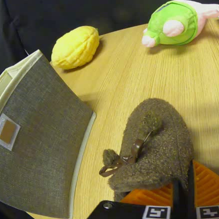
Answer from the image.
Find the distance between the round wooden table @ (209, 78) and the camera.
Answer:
9.7 in.
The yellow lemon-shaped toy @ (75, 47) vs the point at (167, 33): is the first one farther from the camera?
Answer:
Yep.
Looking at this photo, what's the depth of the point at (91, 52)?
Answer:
19.6 in.
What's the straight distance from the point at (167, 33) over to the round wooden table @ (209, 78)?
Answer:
5.1 in.
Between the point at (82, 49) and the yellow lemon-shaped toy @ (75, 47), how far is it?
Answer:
0.9 in.
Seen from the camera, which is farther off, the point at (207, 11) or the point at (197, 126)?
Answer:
The point at (207, 11).
